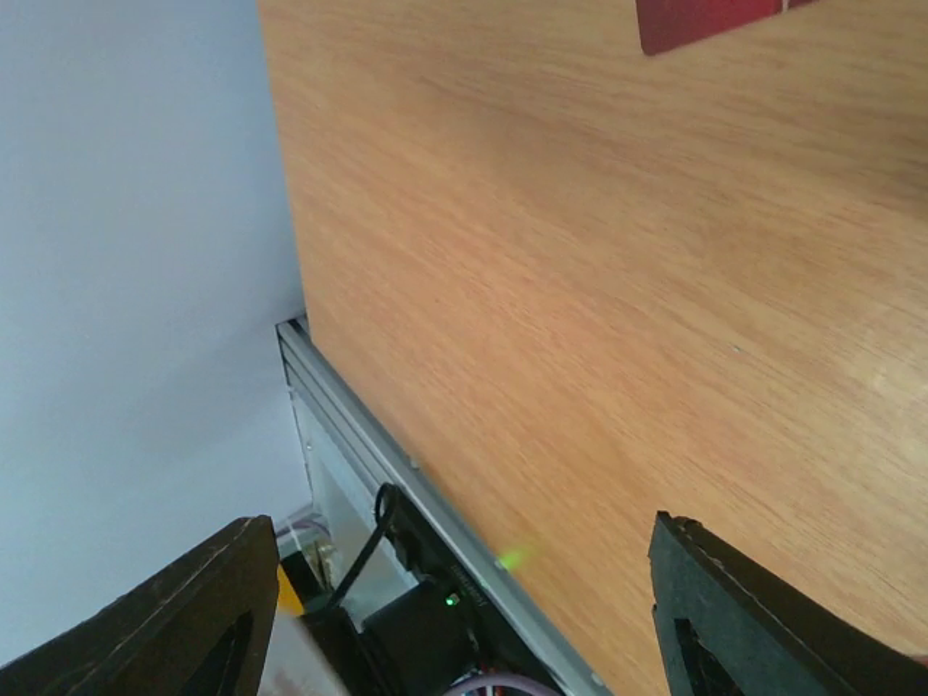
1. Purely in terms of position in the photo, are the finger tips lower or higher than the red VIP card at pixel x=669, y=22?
lower
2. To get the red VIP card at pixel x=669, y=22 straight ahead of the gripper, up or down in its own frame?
up
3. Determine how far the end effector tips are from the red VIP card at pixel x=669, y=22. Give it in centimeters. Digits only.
12.7
